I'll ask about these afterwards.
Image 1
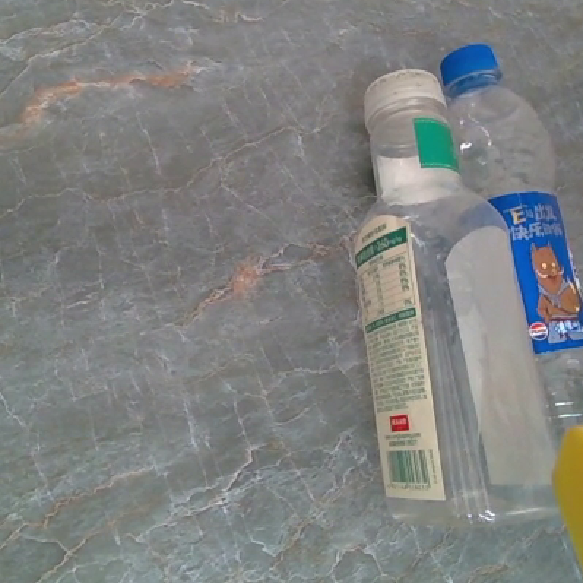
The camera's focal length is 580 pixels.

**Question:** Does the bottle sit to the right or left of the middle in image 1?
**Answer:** right

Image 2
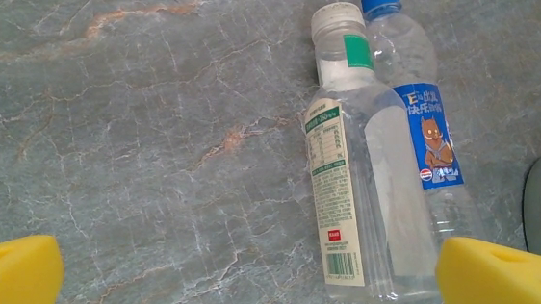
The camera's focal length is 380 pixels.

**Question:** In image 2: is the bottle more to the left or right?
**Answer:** right

